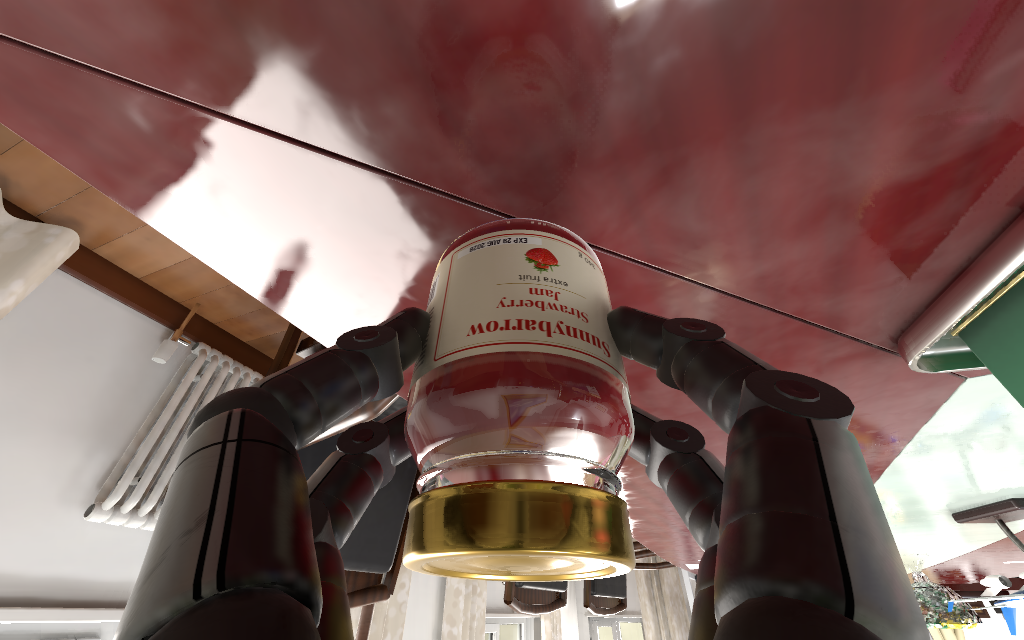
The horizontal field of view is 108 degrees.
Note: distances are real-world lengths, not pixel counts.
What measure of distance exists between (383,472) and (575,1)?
0.17 metres

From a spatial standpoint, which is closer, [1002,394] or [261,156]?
[261,156]

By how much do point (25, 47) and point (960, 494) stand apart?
110.2cm

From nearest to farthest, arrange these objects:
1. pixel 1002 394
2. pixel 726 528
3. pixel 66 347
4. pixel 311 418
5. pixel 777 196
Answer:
pixel 726 528
pixel 311 418
pixel 777 196
pixel 1002 394
pixel 66 347

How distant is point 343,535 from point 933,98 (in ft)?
0.85

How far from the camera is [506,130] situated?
15.7 centimetres

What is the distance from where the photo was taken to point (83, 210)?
109.7cm

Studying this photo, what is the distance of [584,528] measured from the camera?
0.260ft

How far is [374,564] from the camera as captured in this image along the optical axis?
1.00 m

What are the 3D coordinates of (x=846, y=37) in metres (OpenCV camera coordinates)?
(0.118, -0.099, 0.131)

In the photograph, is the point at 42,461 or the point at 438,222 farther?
the point at 42,461

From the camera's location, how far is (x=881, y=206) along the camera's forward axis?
0.606 ft

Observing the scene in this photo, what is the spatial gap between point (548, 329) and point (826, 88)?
150 millimetres

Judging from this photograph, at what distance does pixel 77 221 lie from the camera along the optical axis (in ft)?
3.70

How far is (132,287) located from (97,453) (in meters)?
0.55

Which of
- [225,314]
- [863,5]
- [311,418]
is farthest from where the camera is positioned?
[225,314]

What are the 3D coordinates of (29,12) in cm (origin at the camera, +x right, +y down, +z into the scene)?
(-16.5, -10.5, 12.8)

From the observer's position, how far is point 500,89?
5.71 inches

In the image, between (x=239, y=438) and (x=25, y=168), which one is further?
(x=25, y=168)

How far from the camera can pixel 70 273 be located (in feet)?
3.82

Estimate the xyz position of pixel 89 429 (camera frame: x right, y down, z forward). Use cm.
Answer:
(-128.5, 33.3, 113.3)

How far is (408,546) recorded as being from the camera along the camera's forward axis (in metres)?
0.09

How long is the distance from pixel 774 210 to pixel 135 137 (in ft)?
0.97
